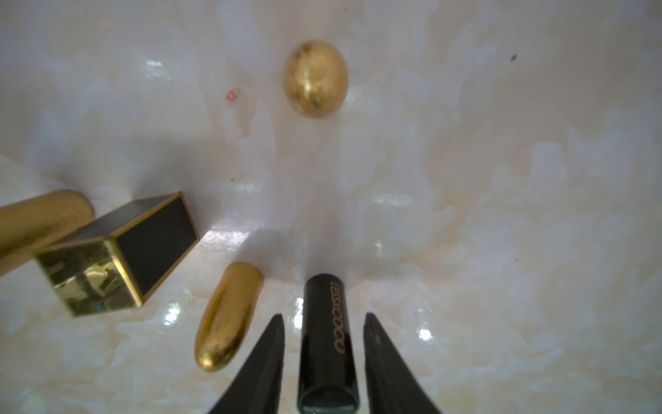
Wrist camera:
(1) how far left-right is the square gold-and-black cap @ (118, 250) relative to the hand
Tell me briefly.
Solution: Maybe 5.9 cm to the left.
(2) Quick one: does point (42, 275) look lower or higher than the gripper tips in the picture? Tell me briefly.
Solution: Point (42, 275) is higher in the picture.
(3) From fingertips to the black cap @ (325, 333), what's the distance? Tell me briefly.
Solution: It measures 1.3 cm.
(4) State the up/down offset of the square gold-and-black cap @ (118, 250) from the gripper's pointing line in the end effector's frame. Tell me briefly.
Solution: Jog 4.6 cm up.
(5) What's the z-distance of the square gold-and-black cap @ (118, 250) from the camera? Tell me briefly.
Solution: Roughly 6.6 cm from the viewpoint.
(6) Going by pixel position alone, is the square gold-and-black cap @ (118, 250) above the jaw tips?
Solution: Yes.
